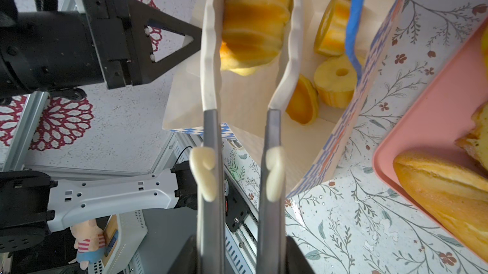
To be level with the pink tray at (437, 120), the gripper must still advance 21.6 centimeters.
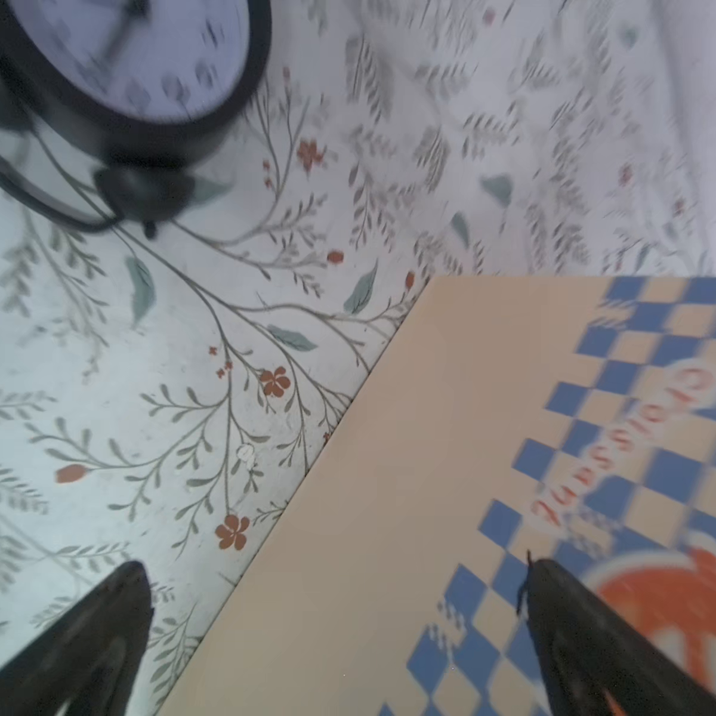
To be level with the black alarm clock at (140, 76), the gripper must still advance 9.8 centimeters.
